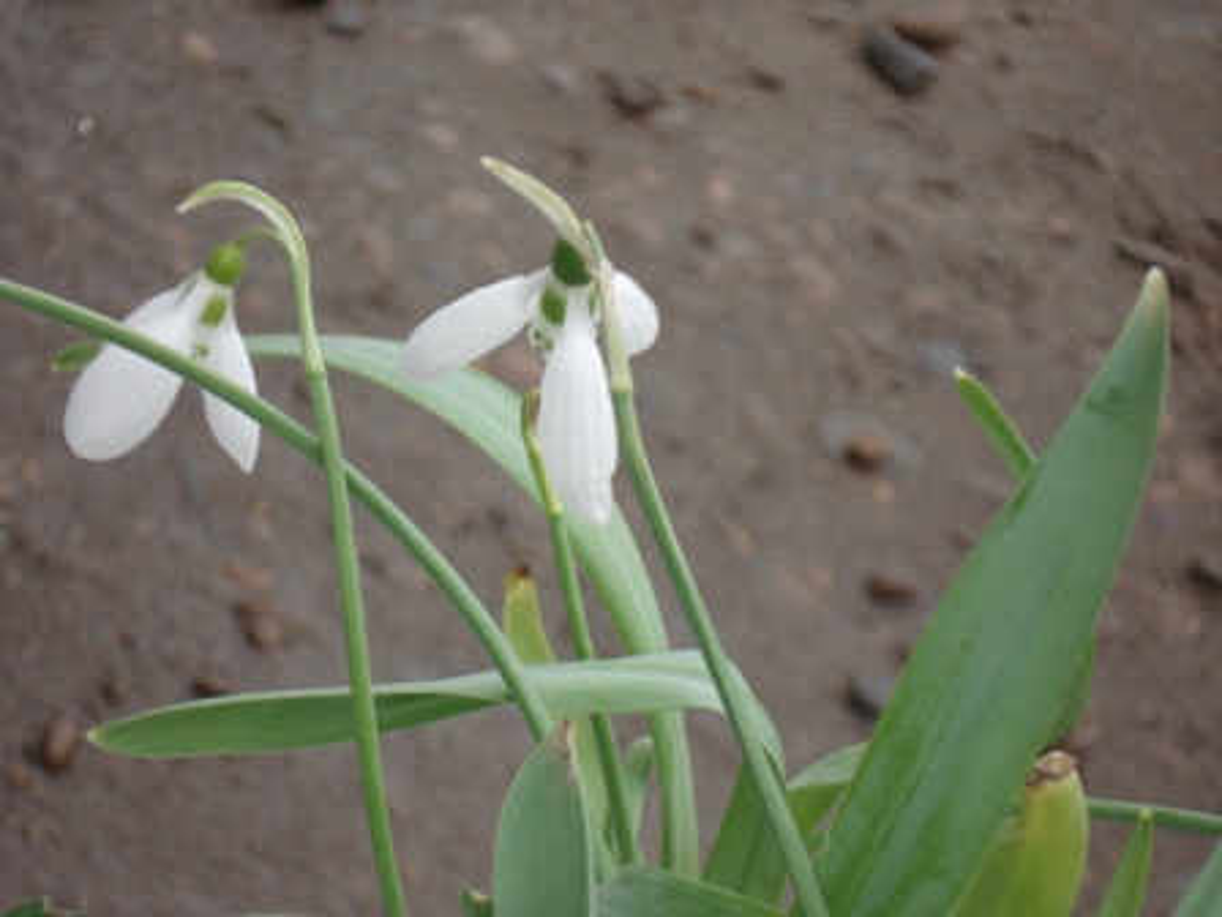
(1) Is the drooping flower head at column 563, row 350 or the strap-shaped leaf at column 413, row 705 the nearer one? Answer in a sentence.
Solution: Pretty sure it's the drooping flower head.
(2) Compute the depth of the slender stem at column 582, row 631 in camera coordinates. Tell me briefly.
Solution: Close to 0.290 m.
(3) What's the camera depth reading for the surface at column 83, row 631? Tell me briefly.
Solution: Roughly 0.410 m.
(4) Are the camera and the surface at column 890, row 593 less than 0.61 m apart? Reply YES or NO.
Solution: YES
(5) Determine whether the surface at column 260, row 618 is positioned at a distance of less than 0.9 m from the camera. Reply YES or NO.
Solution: YES
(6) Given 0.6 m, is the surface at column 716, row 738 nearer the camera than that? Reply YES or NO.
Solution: YES
